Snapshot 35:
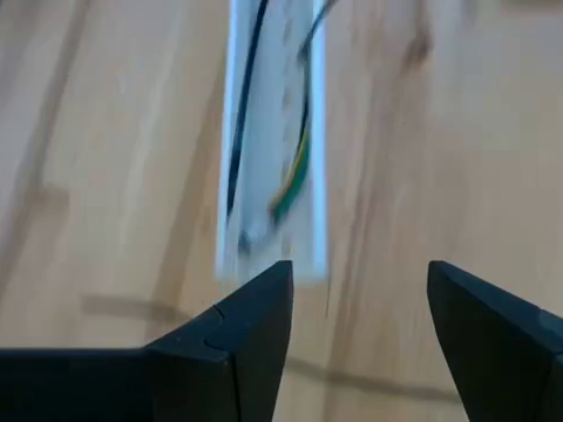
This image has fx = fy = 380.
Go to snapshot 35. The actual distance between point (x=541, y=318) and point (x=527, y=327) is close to 0.6 centimetres.
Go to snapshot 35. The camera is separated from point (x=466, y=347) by 7.8 centimetres.
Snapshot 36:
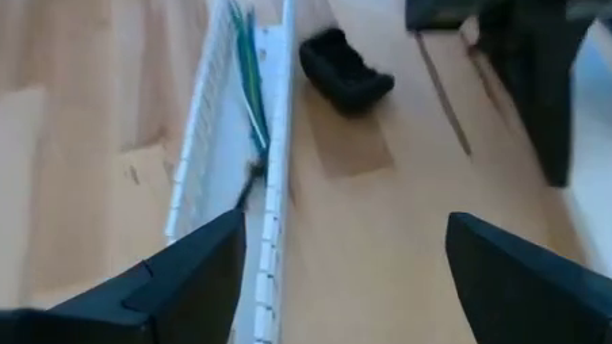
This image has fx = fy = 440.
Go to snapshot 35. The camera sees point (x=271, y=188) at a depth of 23.9 centimetres.
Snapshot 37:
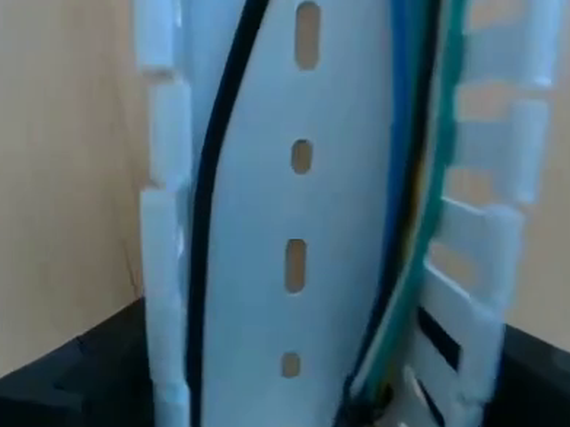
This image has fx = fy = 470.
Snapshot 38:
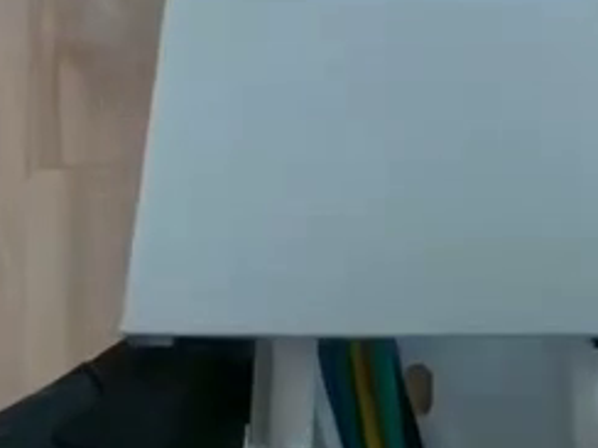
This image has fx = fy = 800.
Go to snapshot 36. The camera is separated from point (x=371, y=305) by 23.4 centimetres.
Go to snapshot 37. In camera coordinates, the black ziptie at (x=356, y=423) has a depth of 9.6 centimetres.
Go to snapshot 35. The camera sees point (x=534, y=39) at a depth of 23.6 centimetres.
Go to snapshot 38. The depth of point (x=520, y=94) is 8.1 centimetres.
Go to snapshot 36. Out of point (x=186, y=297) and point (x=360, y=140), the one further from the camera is point (x=360, y=140).
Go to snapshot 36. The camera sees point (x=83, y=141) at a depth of 30.7 centimetres.
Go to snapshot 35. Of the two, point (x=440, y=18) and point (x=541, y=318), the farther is point (x=440, y=18).
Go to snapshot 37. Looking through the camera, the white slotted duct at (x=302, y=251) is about 9.1 centimetres away.
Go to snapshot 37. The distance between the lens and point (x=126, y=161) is 7.9 centimetres.
